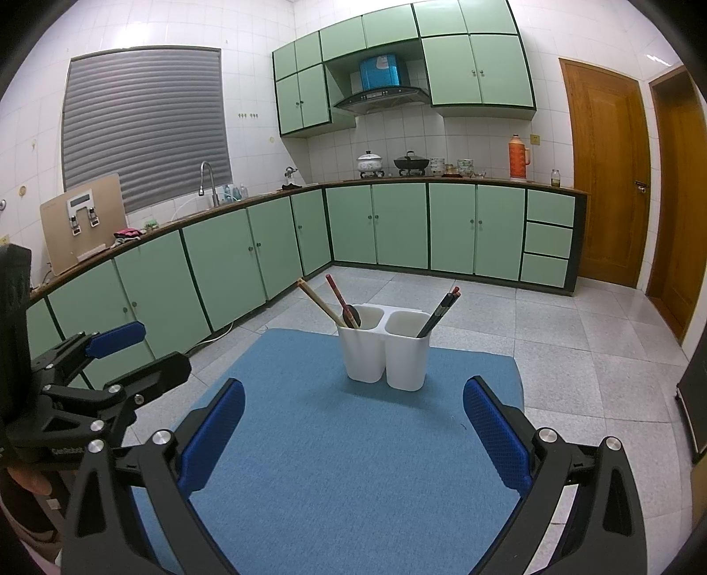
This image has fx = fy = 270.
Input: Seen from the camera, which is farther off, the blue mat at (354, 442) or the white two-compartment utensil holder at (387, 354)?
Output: That's the white two-compartment utensil holder.
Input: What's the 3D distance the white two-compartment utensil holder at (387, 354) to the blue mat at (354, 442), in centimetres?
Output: ~14.9 centimetres
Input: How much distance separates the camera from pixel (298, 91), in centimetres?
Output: Somewhere near 199.3 centimetres.
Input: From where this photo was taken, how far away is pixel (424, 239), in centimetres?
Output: Close to 204.2 centimetres.
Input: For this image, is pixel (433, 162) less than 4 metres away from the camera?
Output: yep
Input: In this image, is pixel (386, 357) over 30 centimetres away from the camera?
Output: yep
